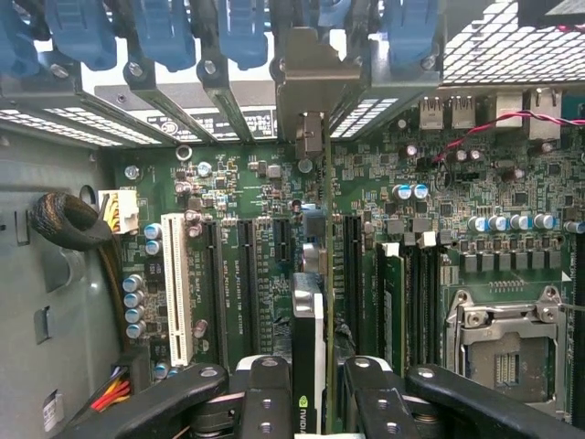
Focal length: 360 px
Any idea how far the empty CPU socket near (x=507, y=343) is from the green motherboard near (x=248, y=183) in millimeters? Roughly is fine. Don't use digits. one hundred eighty-five millimetres
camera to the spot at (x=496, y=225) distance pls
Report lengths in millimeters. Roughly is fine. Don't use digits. two hundred twelve millimetres
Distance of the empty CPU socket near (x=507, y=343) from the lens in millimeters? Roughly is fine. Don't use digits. two hundred nineteen millimetres
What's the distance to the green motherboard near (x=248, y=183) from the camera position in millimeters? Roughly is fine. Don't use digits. two hundred nine millimetres
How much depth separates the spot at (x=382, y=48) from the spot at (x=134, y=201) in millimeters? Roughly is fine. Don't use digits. one hundred four millimetres
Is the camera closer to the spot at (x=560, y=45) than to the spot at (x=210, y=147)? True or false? true
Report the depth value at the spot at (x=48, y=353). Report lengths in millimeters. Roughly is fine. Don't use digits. one hundred fifty-five millimetres
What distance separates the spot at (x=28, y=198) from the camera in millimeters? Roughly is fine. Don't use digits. one hundred forty-six millimetres
